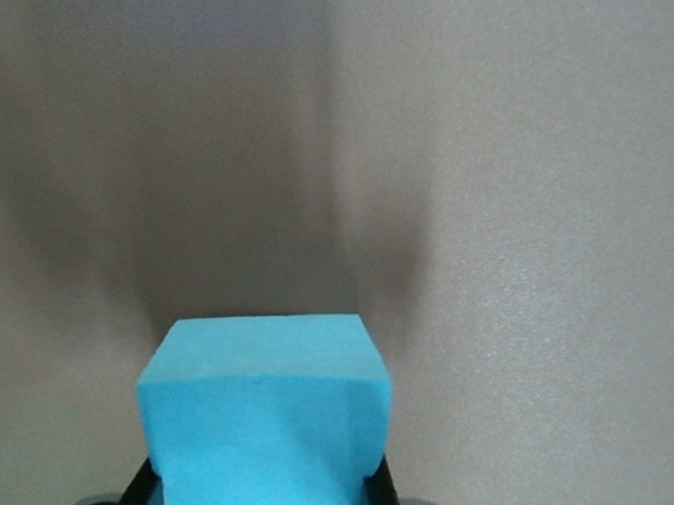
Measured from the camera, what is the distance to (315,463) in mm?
128

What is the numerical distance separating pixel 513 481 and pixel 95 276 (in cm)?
16.4

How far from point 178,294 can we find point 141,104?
0.206ft

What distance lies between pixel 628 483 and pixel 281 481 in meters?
0.131

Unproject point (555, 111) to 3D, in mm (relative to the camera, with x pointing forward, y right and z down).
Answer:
(161, 62, -40)

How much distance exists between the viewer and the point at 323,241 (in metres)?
0.175

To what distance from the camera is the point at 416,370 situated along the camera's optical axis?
18.3cm

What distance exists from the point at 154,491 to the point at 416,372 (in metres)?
0.093

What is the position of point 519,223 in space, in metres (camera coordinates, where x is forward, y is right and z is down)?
(0.169, 0.055, -0.009)

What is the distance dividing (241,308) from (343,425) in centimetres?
6.8

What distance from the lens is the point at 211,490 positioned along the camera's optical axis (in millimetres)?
126

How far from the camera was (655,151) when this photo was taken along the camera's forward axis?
0.162 metres

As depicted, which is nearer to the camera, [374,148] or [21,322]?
[374,148]

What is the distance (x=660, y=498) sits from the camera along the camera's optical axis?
188 mm

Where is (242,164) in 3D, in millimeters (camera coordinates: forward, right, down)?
(171, -30, -28)

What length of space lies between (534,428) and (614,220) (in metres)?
0.074

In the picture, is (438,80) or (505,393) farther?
(505,393)

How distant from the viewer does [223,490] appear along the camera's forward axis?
0.126 meters

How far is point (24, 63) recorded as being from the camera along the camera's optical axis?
0.550 ft

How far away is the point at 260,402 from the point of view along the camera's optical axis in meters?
0.124
